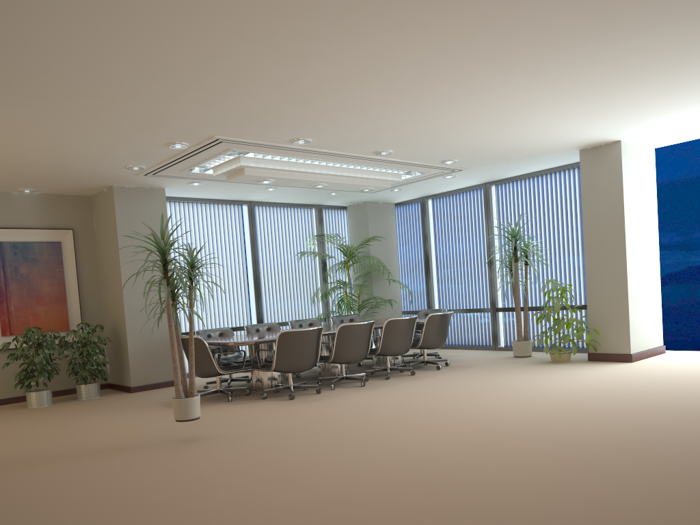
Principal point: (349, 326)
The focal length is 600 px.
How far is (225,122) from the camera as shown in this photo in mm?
6069

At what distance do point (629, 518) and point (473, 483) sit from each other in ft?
3.13

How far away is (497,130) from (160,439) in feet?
16.8

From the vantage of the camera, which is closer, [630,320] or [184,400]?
[184,400]

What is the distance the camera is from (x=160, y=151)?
704 cm

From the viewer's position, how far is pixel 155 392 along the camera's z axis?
28.9 ft

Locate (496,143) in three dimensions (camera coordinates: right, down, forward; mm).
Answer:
(1916, -2388, 7879)

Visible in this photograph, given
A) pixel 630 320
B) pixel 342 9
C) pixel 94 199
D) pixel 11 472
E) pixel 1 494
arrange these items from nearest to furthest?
pixel 342 9 → pixel 1 494 → pixel 11 472 → pixel 630 320 → pixel 94 199

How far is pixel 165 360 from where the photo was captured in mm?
9236

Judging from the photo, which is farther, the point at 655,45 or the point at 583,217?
the point at 583,217

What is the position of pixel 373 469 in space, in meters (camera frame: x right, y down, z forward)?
(0.16, 0.99, 4.18)

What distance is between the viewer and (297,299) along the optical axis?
11.9m

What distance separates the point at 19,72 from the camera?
4.48 metres

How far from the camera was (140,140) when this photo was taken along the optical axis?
6.52 metres

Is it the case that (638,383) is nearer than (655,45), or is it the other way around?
(655,45)

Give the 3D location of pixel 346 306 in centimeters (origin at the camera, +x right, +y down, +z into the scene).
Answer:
(-6, -40, 1195)

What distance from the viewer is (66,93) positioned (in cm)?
497

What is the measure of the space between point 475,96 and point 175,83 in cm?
279

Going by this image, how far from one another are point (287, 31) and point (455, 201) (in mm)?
7909

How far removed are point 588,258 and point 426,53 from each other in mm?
5032

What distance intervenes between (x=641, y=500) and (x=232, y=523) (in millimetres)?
2246

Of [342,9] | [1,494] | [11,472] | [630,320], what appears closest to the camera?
[342,9]

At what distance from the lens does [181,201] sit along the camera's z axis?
1013cm
